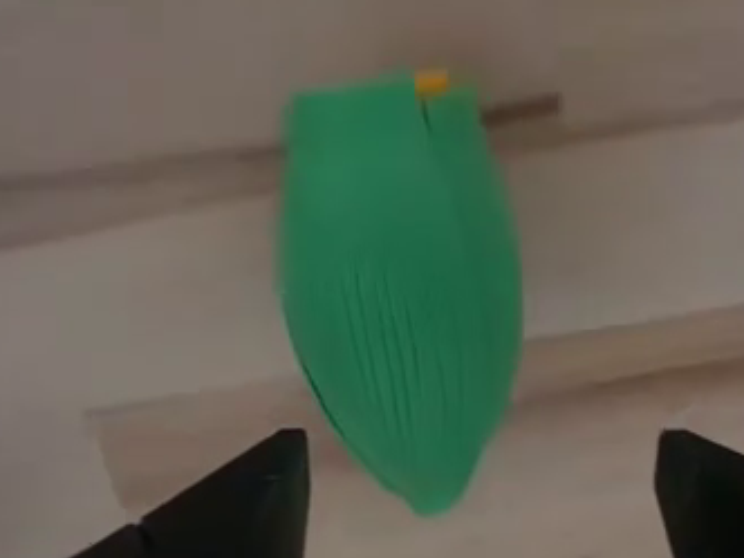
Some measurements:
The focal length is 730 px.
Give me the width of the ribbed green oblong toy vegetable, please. 1.6 inches.
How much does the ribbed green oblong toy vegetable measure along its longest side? 3.1 inches.
